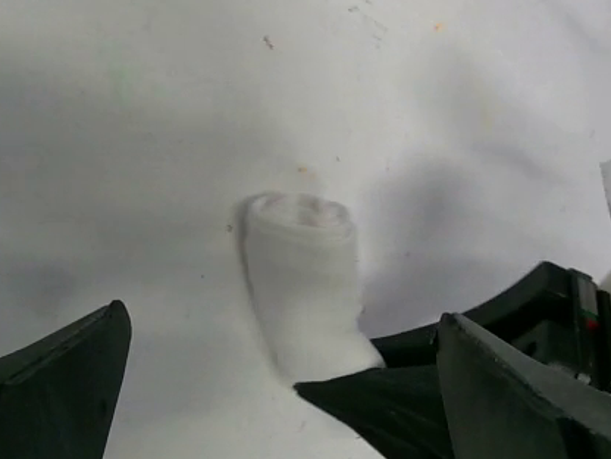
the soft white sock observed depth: 25 centimetres
